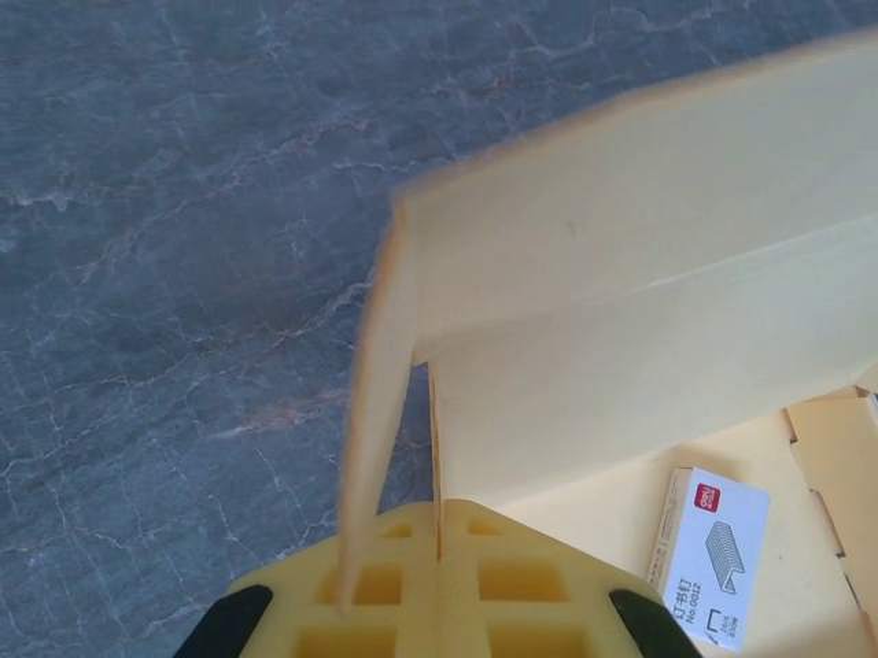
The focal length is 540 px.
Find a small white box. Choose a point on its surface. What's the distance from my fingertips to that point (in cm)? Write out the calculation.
Where the fingertips would meet: at (439, 529), depth ~ 9.4 cm
Small white box: at (708, 544), depth ~ 19.4 cm
Forward = object depth - fingertip depth = 19.4 - 9.4 = 10.0 cm
Right of the fingertips ~ 9.9 cm
Down from the fingertips ~ 4.3 cm
Straight-line distance = sqrt(forward**2 + right**2 + down**2) = sqrt(10.0**2 + 9.9**2 + 4.3**2) = 14.7 cm
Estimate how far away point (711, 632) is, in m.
0.188
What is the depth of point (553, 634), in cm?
5.8
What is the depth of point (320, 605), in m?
0.062
